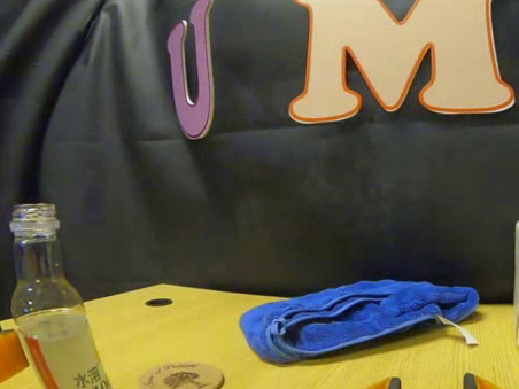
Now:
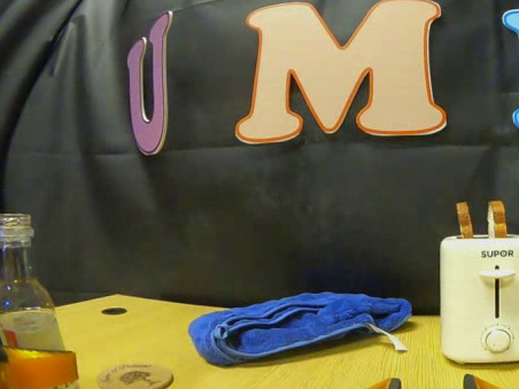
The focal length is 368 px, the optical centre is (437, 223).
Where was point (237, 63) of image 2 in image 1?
[286, 41]
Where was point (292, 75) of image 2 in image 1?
[347, 51]
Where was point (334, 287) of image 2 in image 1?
[395, 274]
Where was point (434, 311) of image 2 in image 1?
[504, 301]
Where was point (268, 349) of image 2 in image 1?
[329, 345]
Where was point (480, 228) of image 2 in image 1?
out of view
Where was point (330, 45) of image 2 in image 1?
[386, 20]
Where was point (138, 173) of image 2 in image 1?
[184, 158]
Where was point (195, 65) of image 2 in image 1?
[242, 45]
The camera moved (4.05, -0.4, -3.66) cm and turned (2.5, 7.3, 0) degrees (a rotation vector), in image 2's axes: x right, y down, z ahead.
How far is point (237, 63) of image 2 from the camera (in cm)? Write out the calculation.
Match in image 1: (286, 41)
Lens distortion: too large to triangulate
Estimated depth ≈ 58.7 cm
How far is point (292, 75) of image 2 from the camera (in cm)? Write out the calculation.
Match in image 1: (347, 51)
Lens distortion: too large to triangulate
Estimated depth ≈ 60.8 cm
